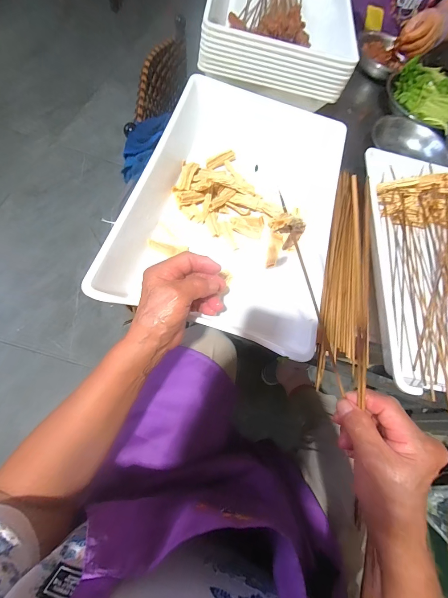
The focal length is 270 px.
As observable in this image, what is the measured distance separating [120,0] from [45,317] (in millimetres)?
1823

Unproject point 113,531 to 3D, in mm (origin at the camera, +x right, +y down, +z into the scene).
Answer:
(-92, 194, 229)

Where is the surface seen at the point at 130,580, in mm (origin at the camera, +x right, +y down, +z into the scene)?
(-64, 193, 188)

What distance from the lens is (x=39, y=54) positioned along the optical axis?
132.0 cm

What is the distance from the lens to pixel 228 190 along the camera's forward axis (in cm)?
41.7

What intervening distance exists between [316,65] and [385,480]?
60.1cm

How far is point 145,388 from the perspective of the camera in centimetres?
40.0

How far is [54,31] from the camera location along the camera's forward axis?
138.1cm

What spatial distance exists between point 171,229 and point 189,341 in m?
0.177

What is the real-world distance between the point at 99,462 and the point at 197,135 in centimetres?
45.4

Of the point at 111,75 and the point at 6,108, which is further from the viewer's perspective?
the point at 111,75

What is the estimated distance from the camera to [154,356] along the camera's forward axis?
272 millimetres

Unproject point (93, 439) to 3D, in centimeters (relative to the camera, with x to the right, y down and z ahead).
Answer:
(-12.6, 13.6, 26.6)

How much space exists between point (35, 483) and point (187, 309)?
0.649 feet

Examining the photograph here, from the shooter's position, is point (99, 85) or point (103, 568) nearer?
point (103, 568)

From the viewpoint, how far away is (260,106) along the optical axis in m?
0.456

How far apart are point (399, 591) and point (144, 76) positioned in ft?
2.362

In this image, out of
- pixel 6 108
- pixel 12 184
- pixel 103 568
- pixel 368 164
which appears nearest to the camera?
pixel 103 568

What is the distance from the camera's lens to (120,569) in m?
0.195

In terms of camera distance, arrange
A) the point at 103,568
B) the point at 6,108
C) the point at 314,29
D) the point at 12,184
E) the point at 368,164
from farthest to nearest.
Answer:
the point at 6,108
the point at 12,184
the point at 314,29
the point at 368,164
the point at 103,568

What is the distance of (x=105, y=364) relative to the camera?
0.262 meters

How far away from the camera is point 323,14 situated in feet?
2.205

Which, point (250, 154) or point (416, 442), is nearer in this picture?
point (416, 442)
